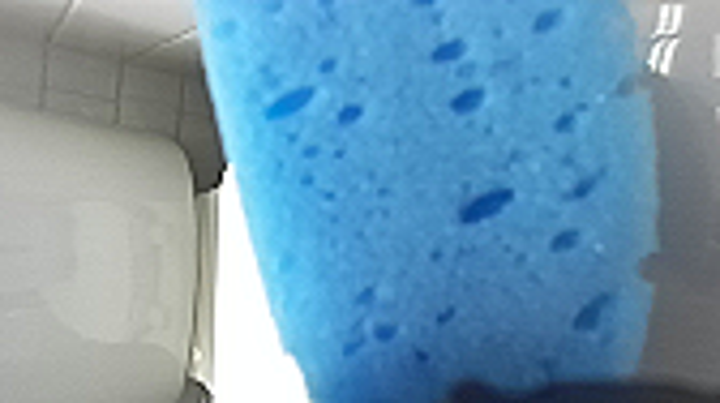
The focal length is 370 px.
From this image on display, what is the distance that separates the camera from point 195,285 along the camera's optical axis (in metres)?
0.417

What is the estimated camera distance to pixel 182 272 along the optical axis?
0.406m

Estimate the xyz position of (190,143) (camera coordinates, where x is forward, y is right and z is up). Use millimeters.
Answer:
(574, -244, 94)

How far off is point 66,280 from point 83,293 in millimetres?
19

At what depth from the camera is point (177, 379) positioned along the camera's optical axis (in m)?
0.421

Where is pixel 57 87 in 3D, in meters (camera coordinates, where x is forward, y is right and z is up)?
(0.474, -0.372, 0.149)

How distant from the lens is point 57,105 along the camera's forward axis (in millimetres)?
477

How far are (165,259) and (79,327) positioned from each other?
0.308 feet

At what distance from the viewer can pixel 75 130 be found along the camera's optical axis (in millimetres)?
368

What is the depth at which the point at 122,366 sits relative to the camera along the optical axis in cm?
37.7

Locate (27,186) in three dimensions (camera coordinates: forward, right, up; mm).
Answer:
(325, -282, 16)

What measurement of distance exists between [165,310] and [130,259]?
0.067 m

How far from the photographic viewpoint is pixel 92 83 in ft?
1.614

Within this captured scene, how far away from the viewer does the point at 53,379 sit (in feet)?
1.117

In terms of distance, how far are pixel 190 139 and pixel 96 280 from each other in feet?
0.920

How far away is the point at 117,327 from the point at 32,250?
10.5 centimetres

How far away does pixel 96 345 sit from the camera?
1.173 feet

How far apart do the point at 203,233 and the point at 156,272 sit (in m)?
0.063
